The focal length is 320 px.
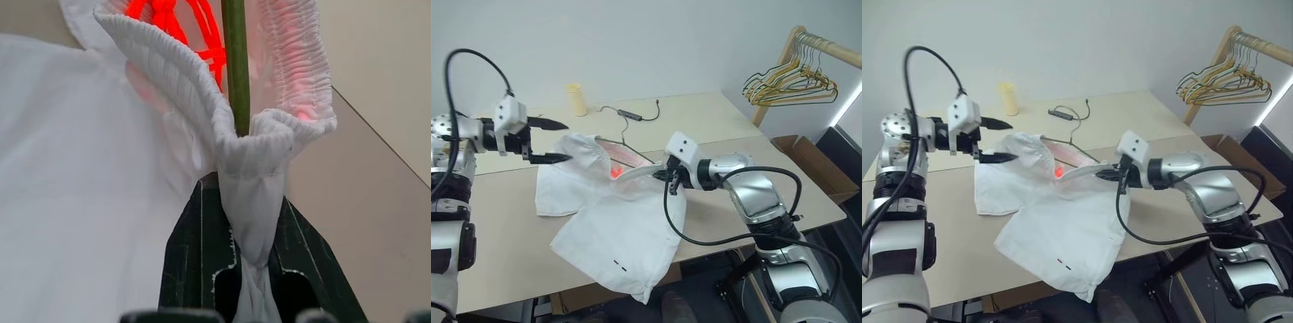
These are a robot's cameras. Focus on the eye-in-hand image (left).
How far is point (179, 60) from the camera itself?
8.2 centimetres

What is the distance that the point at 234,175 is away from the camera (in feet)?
0.213

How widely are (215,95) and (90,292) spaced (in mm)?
160

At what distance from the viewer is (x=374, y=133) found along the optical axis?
0.319m

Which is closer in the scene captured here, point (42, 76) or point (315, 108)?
point (315, 108)

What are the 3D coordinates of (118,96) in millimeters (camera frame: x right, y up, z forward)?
(-78, 52, 250)

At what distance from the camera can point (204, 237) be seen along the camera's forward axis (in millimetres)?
62

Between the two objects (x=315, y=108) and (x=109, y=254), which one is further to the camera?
(x=109, y=254)

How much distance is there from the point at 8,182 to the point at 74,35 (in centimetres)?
14.2

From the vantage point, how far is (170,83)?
0.299 ft

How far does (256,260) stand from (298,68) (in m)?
0.069

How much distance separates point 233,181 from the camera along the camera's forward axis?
0.065 metres

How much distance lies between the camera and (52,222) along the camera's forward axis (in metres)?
0.197

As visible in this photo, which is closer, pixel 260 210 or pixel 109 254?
pixel 260 210

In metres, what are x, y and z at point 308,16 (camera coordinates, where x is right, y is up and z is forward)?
(0.031, 0.048, 0.103)

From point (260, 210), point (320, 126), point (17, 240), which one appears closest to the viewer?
point (260, 210)

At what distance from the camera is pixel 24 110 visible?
23.3 centimetres

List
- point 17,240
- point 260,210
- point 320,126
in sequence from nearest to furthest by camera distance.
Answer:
point 260,210 < point 320,126 < point 17,240

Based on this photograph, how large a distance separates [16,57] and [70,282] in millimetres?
186

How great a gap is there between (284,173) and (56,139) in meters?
0.206

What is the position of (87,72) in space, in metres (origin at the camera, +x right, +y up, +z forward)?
(-0.105, 0.073, 0.255)

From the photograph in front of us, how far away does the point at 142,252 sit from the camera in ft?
0.655

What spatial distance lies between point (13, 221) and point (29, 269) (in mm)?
33
